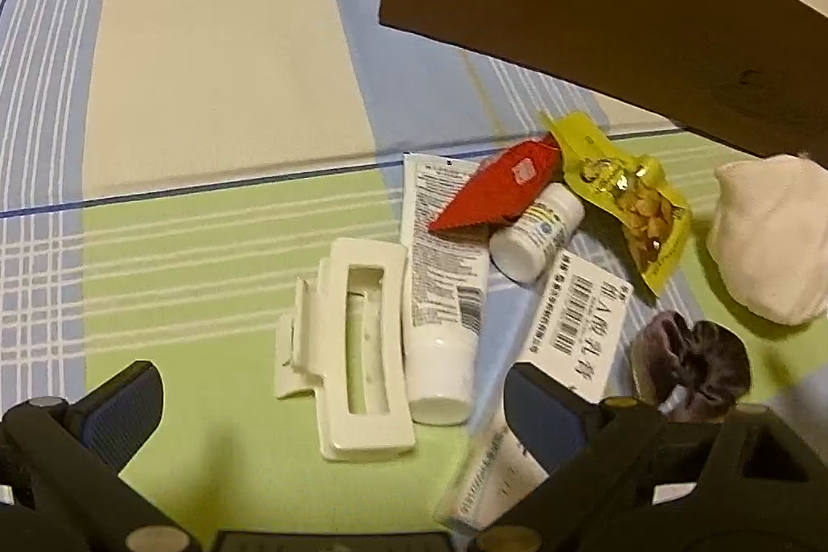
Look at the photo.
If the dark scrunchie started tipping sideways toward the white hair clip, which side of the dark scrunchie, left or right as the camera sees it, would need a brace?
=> Left.
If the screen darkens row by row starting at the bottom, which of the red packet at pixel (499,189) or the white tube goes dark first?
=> The white tube.
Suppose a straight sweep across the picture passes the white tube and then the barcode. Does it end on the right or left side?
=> Right.
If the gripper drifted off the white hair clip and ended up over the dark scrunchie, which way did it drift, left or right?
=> Right.
